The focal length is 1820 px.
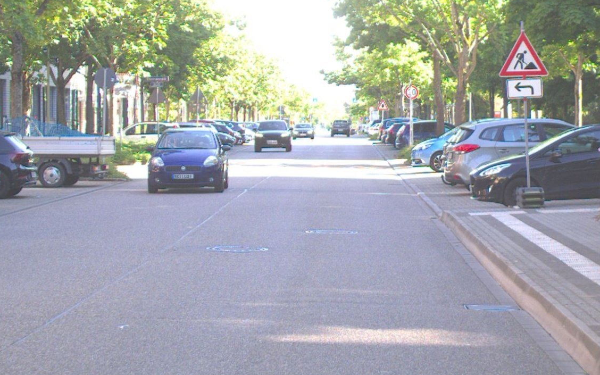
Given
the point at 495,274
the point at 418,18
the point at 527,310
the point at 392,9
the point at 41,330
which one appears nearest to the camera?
the point at 41,330

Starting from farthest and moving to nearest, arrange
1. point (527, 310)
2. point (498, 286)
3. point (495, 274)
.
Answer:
1. point (495, 274)
2. point (498, 286)
3. point (527, 310)

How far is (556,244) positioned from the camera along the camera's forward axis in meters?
21.0

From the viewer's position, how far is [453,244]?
79.6 ft

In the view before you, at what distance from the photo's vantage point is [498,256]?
21.4m

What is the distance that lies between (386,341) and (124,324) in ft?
7.03

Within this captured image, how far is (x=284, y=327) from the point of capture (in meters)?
14.0

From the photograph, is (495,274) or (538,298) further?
(495,274)

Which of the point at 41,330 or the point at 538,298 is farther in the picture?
the point at 538,298

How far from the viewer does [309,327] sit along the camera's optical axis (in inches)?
550

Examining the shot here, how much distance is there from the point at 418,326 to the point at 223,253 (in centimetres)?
765

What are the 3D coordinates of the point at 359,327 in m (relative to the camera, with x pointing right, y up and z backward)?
(0.46, -1.07, -14.06)

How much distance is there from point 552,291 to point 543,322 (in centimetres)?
99

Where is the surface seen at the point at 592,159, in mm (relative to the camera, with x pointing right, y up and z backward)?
(5105, 491, -31666)

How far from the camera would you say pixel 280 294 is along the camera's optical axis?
55.3 ft

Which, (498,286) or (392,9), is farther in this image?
(392,9)

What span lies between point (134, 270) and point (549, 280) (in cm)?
470

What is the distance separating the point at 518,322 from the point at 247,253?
7.32 metres

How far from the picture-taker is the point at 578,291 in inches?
605

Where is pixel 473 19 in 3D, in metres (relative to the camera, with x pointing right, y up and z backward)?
(6.33, 6.05, -66.15)

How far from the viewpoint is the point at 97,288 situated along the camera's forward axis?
17174 mm

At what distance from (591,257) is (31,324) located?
7.25 meters

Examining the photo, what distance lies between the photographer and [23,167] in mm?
38291
